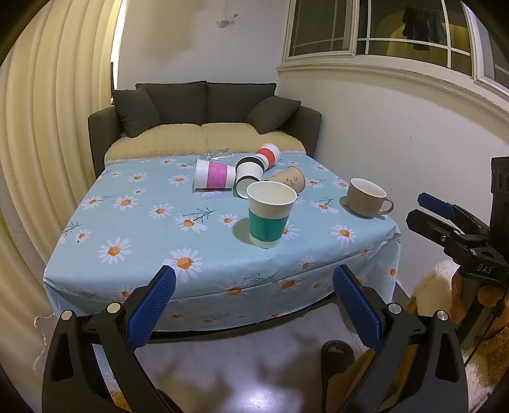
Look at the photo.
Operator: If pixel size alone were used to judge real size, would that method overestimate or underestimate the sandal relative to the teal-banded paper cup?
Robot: Underestimate
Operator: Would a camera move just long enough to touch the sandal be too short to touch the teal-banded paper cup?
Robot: No
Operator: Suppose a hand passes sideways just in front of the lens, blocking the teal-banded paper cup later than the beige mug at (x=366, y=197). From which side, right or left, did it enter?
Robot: Right
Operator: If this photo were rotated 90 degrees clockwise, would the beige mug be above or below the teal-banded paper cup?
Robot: Below
